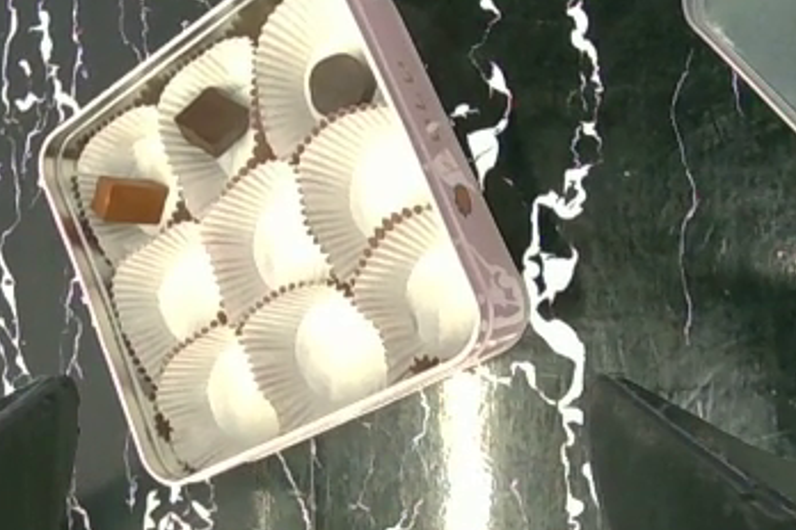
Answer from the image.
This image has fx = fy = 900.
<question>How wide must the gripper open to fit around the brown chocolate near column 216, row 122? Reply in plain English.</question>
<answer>The real-world width of the brown chocolate near column 216, row 122 is close to 3.0 cm.</answer>
